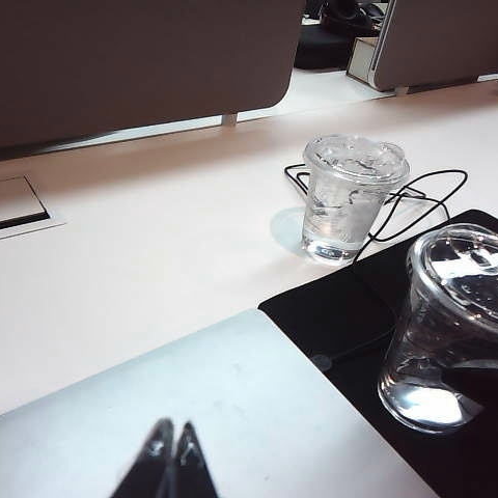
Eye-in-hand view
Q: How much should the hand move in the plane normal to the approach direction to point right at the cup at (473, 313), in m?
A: 0.144 m right, 0.075 m down.
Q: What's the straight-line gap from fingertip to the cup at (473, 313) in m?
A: Approximately 0.218 m.
